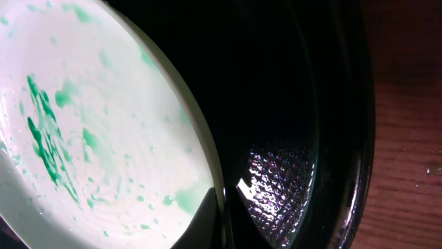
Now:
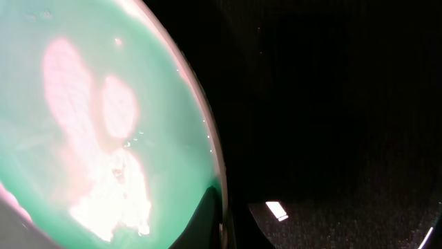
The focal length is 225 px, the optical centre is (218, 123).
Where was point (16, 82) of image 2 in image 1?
out of view
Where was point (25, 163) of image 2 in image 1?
out of view
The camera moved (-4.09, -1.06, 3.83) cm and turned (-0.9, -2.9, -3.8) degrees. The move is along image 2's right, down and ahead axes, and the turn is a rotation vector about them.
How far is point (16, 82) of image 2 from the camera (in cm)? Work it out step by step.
In image 1: out of view, so can't triangulate
Estimated depth ~ 12.3 cm
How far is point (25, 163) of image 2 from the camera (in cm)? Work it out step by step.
In image 1: out of view, so can't triangulate
Estimated depth ~ 13.9 cm
